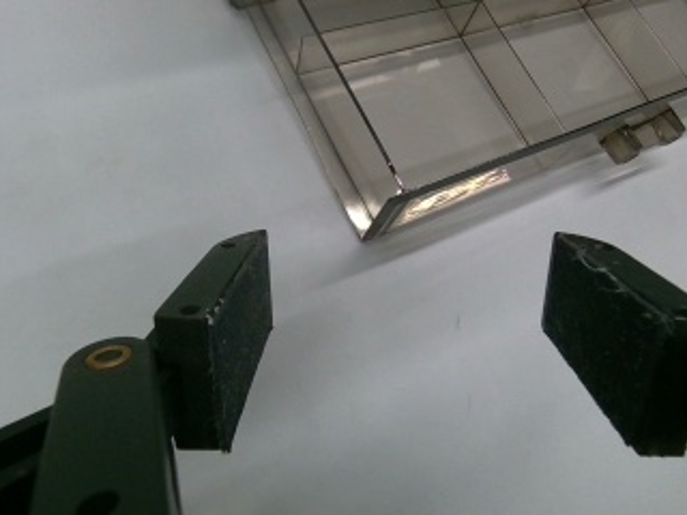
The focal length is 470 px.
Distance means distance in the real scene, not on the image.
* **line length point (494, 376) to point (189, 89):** 13.7 centimeters
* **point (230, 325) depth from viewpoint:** 7.7 centimeters
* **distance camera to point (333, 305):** 14.0 centimeters
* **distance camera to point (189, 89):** 16.0 centimeters
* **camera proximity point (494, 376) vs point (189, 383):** point (189, 383)
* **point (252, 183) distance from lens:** 15.1 centimeters
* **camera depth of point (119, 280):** 13.2 centimeters
